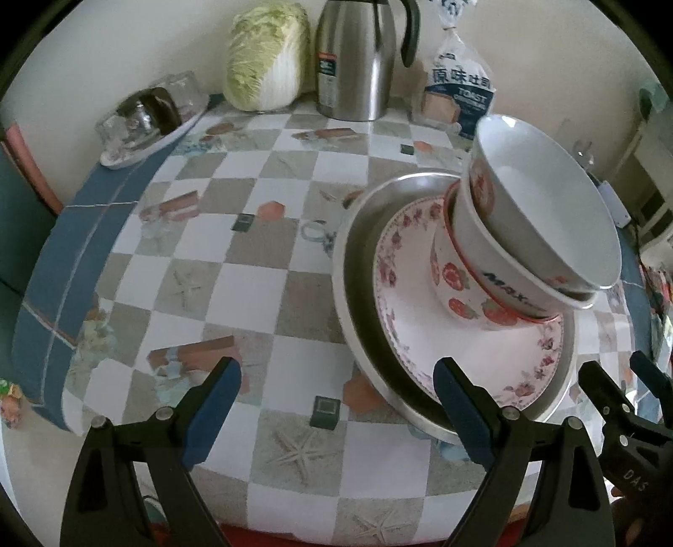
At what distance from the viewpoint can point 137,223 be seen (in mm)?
259

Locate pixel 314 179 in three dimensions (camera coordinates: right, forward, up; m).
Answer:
(-0.025, 0.289, 0.132)

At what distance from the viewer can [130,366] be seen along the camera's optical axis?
0.602ft

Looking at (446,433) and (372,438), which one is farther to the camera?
(372,438)

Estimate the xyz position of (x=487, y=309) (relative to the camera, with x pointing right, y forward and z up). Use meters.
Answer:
(0.086, 0.128, -0.012)

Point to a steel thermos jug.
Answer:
(358, 63)

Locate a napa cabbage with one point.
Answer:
(265, 55)

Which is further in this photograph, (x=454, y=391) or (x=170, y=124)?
(x=170, y=124)

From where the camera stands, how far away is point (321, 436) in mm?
172

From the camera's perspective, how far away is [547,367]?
0.149m

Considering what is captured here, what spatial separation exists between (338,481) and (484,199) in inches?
8.05

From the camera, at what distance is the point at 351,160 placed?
30.7 centimetres

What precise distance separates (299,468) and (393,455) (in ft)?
0.236

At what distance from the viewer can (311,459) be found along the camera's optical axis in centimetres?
16.2

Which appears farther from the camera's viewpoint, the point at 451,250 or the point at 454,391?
the point at 451,250

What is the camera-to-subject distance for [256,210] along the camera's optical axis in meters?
0.266

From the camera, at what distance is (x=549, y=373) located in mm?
143

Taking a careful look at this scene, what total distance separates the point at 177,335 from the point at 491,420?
0.784ft

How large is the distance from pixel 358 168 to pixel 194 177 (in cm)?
22.4
